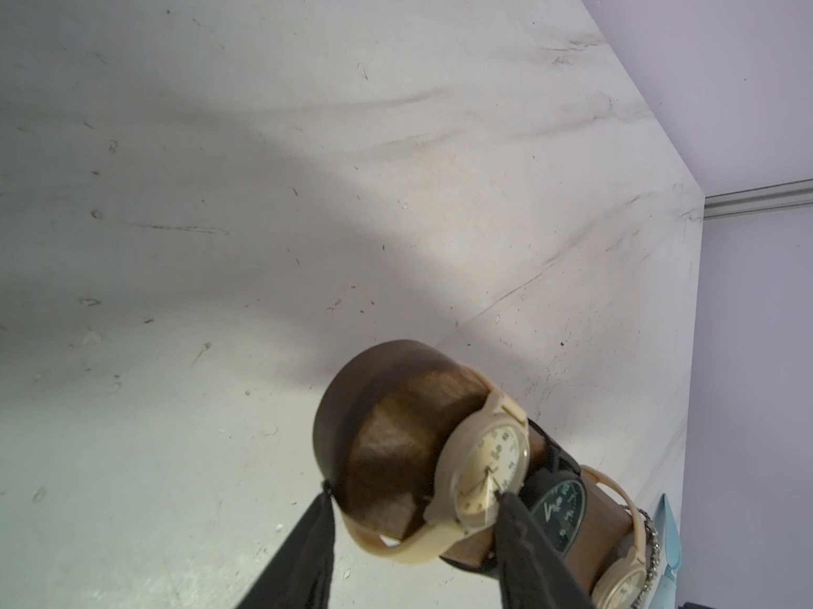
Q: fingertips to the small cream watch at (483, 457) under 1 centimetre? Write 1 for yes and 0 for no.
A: 0
